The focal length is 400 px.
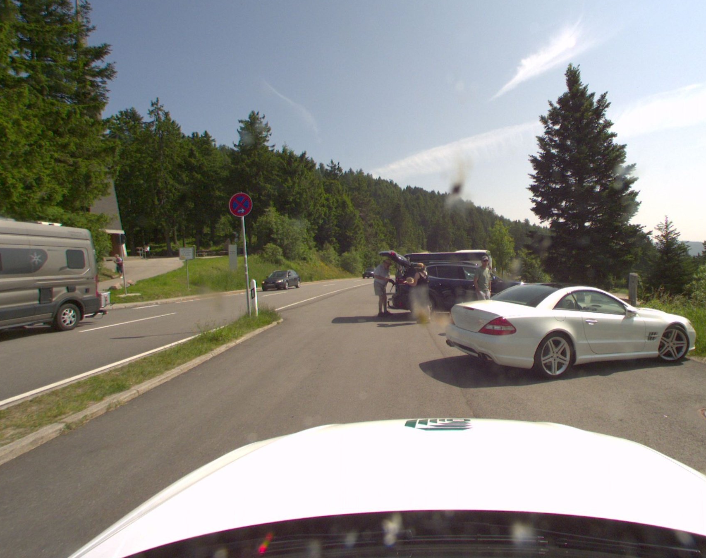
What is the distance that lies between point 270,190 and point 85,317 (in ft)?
160

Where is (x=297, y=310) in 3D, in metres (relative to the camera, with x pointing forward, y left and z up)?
(14.40, 1.74, -1.05)

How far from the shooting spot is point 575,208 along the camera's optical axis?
16.9 m

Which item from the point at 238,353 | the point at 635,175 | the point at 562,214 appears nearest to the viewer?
the point at 238,353

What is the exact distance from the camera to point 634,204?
1696cm

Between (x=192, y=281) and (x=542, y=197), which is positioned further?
(x=192, y=281)

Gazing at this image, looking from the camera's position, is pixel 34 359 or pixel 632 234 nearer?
pixel 34 359

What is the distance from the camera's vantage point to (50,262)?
37.3 ft

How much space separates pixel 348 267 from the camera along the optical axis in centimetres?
7348

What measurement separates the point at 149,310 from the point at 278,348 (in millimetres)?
11421

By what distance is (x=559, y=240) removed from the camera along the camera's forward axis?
1851 cm

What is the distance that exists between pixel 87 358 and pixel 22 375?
0.91 meters

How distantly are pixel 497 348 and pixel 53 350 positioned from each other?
826cm

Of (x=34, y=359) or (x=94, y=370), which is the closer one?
(x=94, y=370)

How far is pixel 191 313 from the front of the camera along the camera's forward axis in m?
15.1

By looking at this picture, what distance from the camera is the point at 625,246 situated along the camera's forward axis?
17.4 metres

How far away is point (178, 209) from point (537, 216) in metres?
56.3

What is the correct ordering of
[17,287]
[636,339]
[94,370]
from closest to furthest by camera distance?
1. [636,339]
2. [94,370]
3. [17,287]

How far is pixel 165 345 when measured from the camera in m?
8.77

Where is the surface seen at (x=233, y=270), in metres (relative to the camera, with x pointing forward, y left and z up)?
(40.46, 10.55, 0.82)

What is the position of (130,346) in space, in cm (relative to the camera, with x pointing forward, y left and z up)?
(874, 410, -126)

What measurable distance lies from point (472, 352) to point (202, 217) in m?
66.5

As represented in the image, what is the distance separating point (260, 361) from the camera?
702cm
